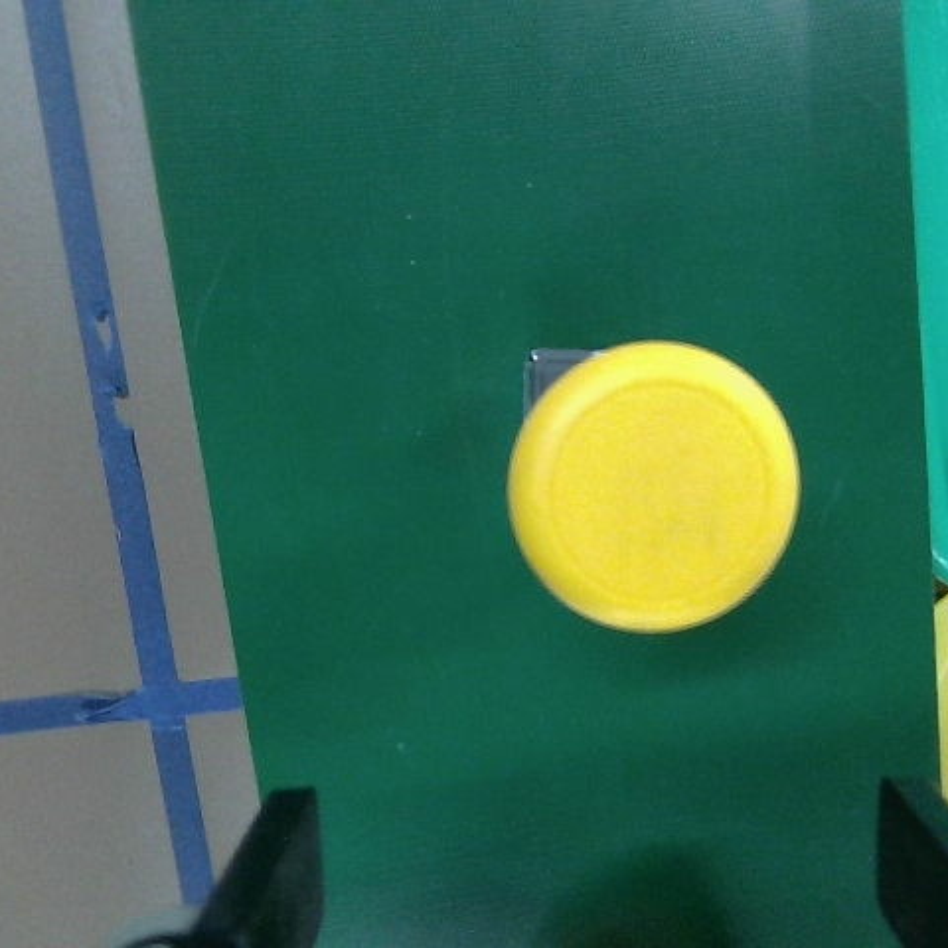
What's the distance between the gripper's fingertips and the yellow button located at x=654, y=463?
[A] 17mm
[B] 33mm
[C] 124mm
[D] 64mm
D
